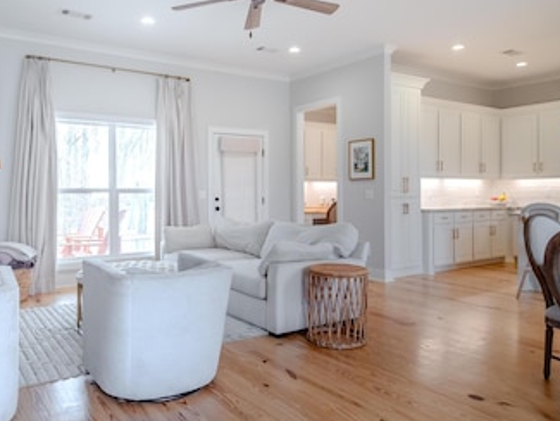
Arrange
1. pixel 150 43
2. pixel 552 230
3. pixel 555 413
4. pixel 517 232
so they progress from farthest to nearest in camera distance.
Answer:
pixel 517 232, pixel 150 43, pixel 552 230, pixel 555 413

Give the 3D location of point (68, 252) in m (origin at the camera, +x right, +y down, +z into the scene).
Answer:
(-2.61, 0.52, 6.13)

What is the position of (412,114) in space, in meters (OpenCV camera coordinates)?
(1.74, -1.25, 7.15)

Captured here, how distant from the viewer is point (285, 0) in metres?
3.90

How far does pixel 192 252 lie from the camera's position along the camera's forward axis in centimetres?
530

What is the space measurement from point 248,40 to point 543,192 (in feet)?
17.9

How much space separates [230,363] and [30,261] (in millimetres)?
2836

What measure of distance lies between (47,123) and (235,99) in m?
2.69

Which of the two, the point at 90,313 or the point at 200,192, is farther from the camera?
the point at 200,192

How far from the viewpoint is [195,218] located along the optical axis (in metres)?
6.82

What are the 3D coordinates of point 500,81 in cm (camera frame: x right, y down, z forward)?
(352, -203, 883)

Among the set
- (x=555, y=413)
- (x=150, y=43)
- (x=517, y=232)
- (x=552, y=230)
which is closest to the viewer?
(x=555, y=413)

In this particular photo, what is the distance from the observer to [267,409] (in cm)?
266

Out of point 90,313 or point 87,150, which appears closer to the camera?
point 90,313

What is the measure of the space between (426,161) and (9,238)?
5.73 metres

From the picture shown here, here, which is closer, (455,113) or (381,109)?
(381,109)

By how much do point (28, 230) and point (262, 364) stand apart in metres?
3.52

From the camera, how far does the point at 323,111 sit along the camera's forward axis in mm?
9194

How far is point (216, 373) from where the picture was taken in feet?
10.2

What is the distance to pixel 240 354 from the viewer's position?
3.61 m

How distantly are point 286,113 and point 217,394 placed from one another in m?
5.76

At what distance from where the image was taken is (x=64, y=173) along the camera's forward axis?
6125 mm

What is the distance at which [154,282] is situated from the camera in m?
2.65
